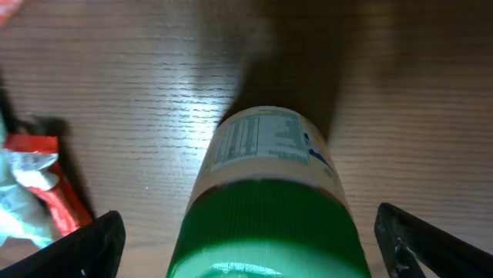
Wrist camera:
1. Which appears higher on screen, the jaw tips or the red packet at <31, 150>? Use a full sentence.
The red packet at <31, 150> is higher in the photo.
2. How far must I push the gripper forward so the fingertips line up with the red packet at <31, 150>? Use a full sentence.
In the gripper's forward direction, the gap from the tips to the red packet at <31, 150> measures 0.054 metres.
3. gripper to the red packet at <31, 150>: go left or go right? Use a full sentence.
Relative to the end effector, the red packet at <31, 150> falls on the left.
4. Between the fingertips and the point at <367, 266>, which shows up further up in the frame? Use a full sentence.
The fingertips are further up in the frame.
